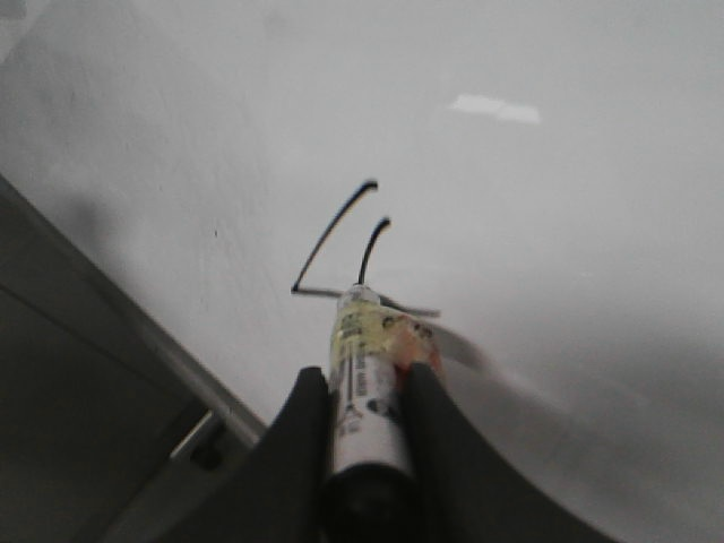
Q: Let me know the depth of point <61, 80>. (Unit: centimetres)
A: Close to 41 centimetres.
Q: How far into the scene is point <137, 422>, counting from the camera? (Unit: centimetres)
A: The depth is 124 centimetres.
Q: I want to know how far point <129, 26> is from the camera. (Unit: centimetres)
A: Point <129, 26> sits about 31 centimetres away.
Q: For this image, determine the depth of point <236, 269>. (Unit: centimetres)
A: About 27 centimetres.
Q: Give an estimate of the distance between point <129, 26> and point <574, 160>. (Unit: centimetres)
A: Around 27 centimetres, point to point.
Q: Report the point-to-point distance between point <311, 265> and point <137, 422>. (Unit: centimetres)
A: Somewhere around 118 centimetres.
Q: Is it point <311, 265> or point <104, 149> that's closer to the camera?
A: Point <311, 265> is closest.
Q: Is the camera more than 6 centimetres away from point <574, 160>?
A: Yep
